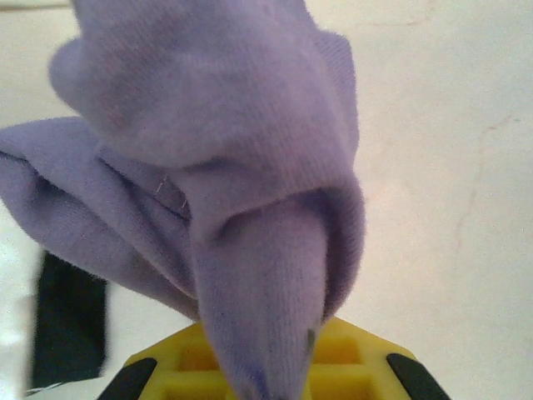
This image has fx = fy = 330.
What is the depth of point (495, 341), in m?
0.34
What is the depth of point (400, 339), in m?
0.32
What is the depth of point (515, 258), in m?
0.36
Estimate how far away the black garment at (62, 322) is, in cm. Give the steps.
True size ~ 5.3 cm
Endpoints: (36, 320), (104, 326)
Size in pixels = sqrt((104 - 36)**2 + (326 - 320)**2) = 68 px
Depth = focal length * true size / size in pixels = 330 * 5.3 / 68 = 25.7 cm
